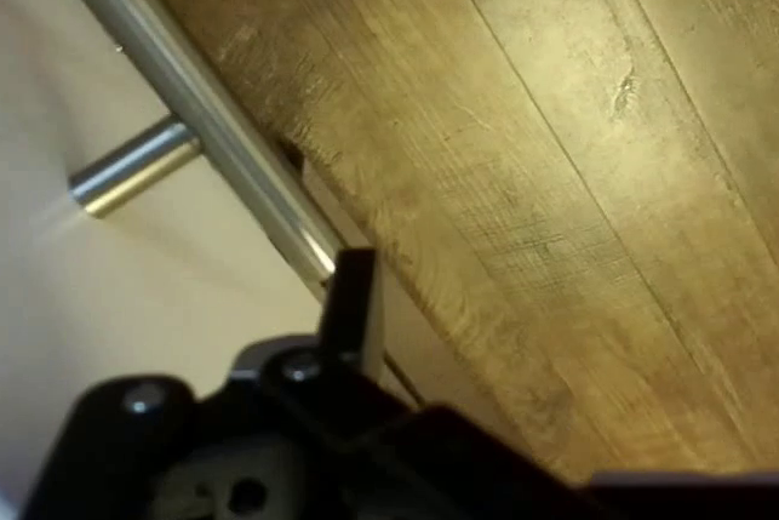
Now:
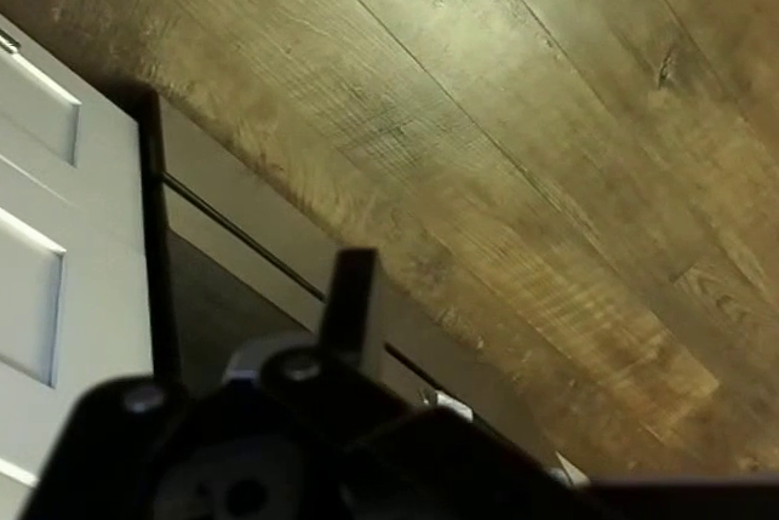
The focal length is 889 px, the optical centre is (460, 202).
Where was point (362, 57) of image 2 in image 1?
[523, 161]
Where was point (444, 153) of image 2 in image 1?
[587, 282]
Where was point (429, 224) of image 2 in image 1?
[554, 358]
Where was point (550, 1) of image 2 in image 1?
[739, 141]
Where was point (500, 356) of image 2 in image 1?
out of view
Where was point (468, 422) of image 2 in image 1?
on the gripper
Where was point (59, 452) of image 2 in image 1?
on the gripper
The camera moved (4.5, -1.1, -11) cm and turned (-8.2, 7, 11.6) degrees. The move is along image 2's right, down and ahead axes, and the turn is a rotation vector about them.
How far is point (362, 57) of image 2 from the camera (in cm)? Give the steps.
In image 1: (523, 161)
Lens distortion: small
With the camera's turn undone = (523, 161) rotated by (8.2, -7, -11.6) degrees = (392, 31)
Disparity in x = 392 − 362 = 30 px
Pixels from centre = 392 − 460 = -68 px
Depth = (focal length × move right − pixels from centre × move ahead) ÷ disparity = (889 × 4.5 − (-68) × (-11)) ÷ 30 = (4000.5 − 748) ÷ 30 = 3252.5 ÷ 30 = 108.4 cm
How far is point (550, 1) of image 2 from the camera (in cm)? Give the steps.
In image 1: (739, 141)
Lens distortion: small
With the camera's turn undone = (739, 141) rotated by (8.2, -7, -11.6) degrees = (599, -29)
Disparity in x = 599 − 550 = 49 px
Pixels from centre = 599 − 460 = 139 px
Depth = (focal length × move right − pixels from centre × move ahead) ÷ disparity = (889 × 4.5 − 139 × (-11)) ÷ 49 = (4000.5 − (-1529)) ÷ 49 = 5529.5 ÷ 49 = 112.8 cm
